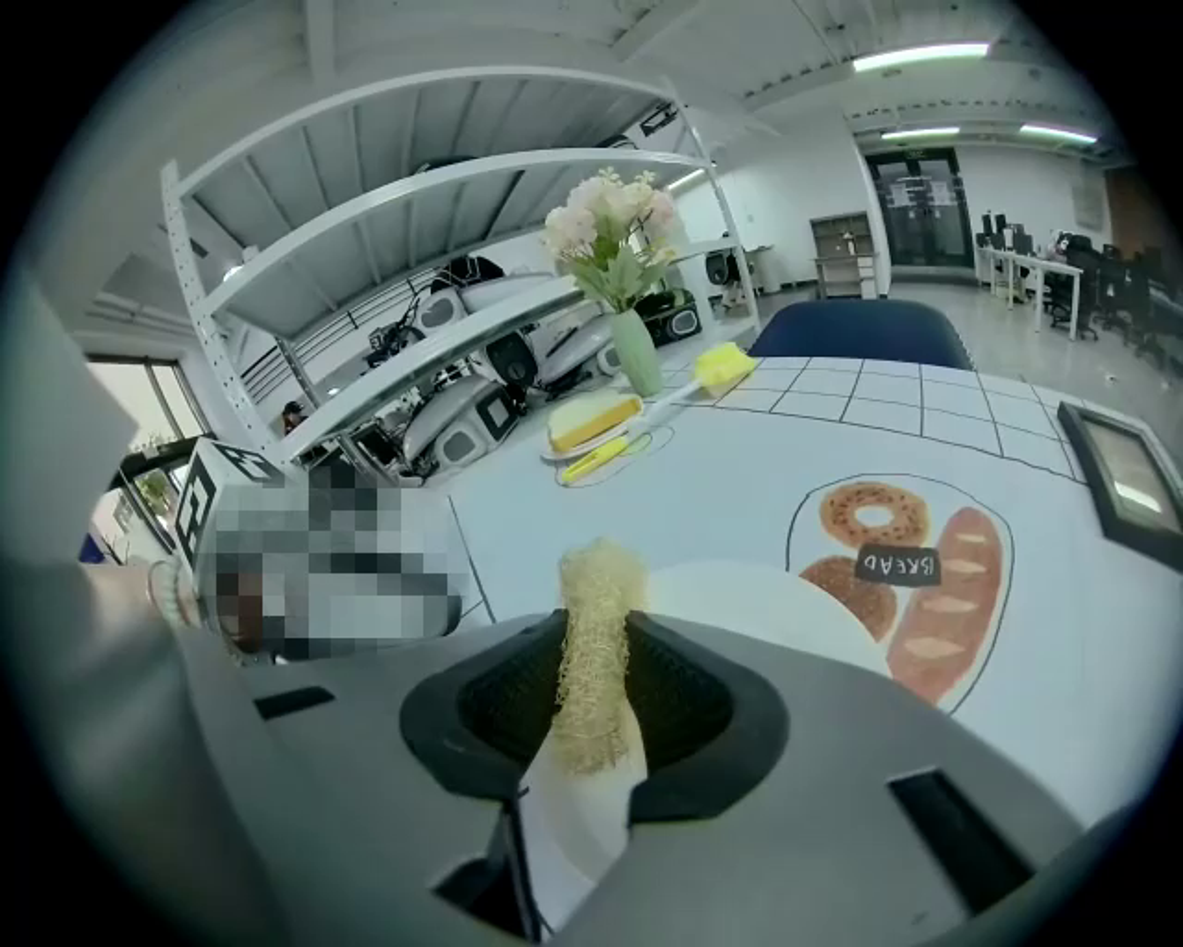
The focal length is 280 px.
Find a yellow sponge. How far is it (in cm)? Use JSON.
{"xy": [581, 418], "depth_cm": 32.6}
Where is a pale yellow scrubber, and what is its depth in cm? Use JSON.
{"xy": [601, 579], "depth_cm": 10.5}
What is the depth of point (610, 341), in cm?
101.1
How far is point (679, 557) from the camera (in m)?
0.167
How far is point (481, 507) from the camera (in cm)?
33.8
